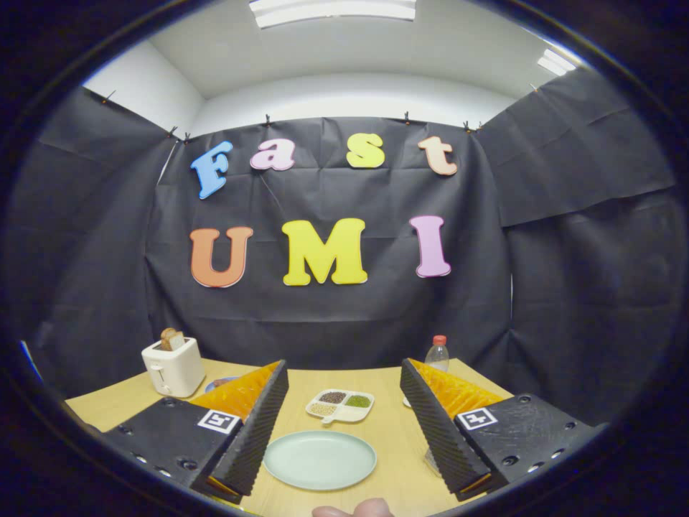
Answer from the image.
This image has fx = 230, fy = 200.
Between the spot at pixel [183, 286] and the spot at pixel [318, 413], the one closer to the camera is the spot at pixel [318, 413].
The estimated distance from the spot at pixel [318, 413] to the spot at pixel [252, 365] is 53.5 centimetres.
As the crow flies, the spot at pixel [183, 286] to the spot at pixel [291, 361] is 61.9 centimetres.
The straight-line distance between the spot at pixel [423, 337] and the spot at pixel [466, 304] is 25.7 centimetres.
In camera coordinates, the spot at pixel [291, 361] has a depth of 86.7 centimetres.
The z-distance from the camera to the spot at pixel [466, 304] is 91.3 centimetres.
